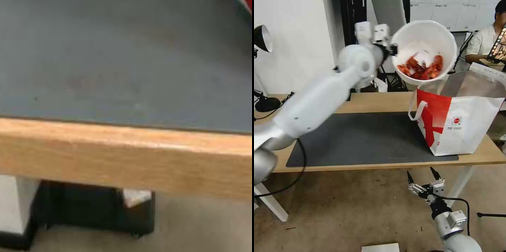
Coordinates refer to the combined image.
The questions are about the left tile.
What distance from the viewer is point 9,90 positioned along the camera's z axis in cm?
24.2

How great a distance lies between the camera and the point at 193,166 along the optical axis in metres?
0.201

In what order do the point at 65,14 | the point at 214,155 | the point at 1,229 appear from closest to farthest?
the point at 214,155, the point at 65,14, the point at 1,229

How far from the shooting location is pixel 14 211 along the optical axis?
3.750 ft

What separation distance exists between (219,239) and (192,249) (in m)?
0.105

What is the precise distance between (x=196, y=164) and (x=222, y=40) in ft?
0.442

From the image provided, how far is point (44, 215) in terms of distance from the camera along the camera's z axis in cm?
122.7

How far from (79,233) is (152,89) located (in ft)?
3.467

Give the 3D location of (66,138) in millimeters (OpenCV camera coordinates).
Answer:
(-36, 5, 205)

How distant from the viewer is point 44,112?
220 millimetres

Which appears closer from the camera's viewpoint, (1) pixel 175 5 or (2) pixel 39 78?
(2) pixel 39 78

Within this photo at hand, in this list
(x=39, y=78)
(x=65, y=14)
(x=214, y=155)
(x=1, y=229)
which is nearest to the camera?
(x=214, y=155)

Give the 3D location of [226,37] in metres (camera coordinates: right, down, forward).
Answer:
(0.087, -0.059, 0.308)

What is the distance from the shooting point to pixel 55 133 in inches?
8.14

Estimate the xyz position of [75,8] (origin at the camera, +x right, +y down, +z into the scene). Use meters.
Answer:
(-0.057, -0.100, 0.382)

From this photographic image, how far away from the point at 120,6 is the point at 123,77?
0.149 metres

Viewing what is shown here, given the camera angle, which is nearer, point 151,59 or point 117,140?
point 117,140

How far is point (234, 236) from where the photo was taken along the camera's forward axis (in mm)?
1241

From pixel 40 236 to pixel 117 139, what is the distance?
3.638 ft

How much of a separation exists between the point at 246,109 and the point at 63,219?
108.0 cm

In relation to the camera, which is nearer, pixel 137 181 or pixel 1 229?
pixel 137 181

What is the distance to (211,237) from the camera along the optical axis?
4.062 feet

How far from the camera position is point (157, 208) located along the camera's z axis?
133.4 cm
